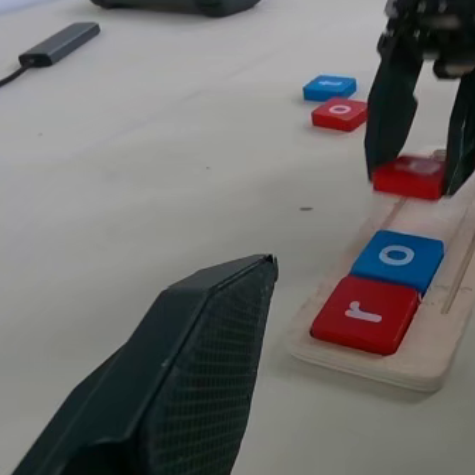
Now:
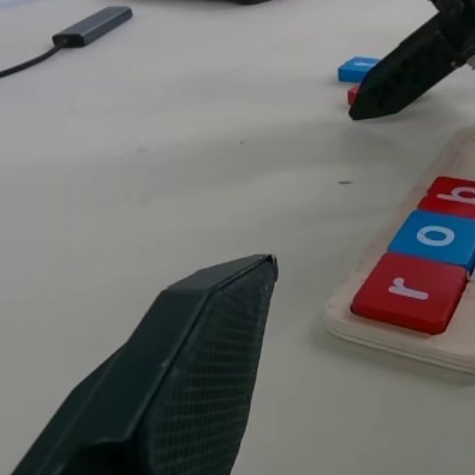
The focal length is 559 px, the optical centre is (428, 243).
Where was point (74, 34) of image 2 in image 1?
[40, 53]
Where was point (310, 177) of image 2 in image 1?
[273, 200]
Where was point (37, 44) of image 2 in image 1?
[4, 63]
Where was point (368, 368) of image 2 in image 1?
[324, 390]
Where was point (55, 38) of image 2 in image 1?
[22, 59]
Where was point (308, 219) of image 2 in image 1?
[271, 243]
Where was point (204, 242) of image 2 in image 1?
[170, 269]
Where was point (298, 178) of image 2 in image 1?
[262, 202]
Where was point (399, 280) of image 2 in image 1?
[355, 304]
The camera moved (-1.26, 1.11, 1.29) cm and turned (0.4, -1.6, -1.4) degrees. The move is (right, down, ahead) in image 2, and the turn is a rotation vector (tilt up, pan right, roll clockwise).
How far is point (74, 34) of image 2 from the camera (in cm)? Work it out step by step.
Same point in image 1: (40, 53)
Lens distortion: too large to triangulate
Estimated depth: about 47.7 cm
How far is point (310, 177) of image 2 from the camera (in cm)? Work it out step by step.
Same point in image 1: (273, 200)
Lens distortion: small
With the camera's turn undone = (273, 200) rotated by (-0.4, 1.6, 1.4) degrees = (291, 201)
Parallax in y = 201 - 177 = 24 px
Pixels from centre = 201 - 243 = -42 px
Depth = (focal length * move down - pixels from centre * move ahead) / parallax = (559 * 1.11 - (-42) * 1.29) / 24 = (620.49 - (-54.18)) / 24 = 674.67 / 24 = 28.1 cm
